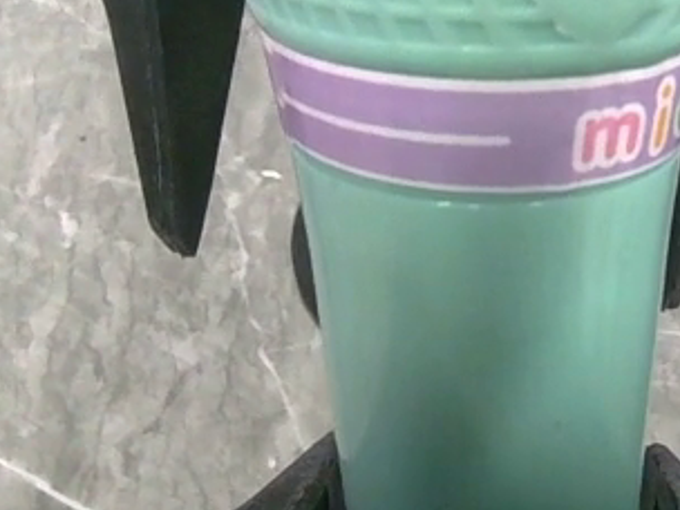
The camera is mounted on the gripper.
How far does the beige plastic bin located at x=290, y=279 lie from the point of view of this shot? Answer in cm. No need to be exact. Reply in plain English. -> I don't see the beige plastic bin anywhere in the frame.
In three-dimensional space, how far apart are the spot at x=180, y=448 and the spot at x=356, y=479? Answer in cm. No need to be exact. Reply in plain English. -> 28 cm or so.
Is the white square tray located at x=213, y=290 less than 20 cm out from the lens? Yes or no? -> I can't answer that: there isn't a white square tray in the photo.
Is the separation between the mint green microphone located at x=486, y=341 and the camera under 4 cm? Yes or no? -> no
